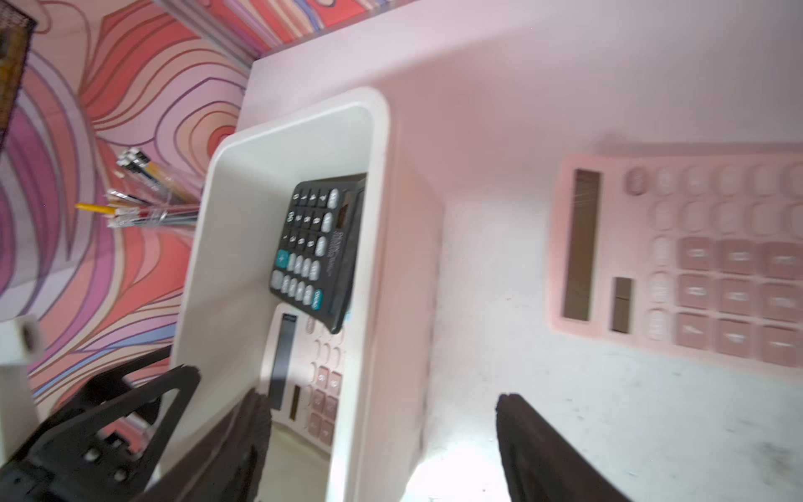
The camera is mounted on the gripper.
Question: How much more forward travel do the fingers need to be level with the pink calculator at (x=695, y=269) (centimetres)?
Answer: Approx. 8.8 centimetres

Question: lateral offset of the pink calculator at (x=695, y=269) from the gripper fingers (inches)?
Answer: Right: 7.4 inches

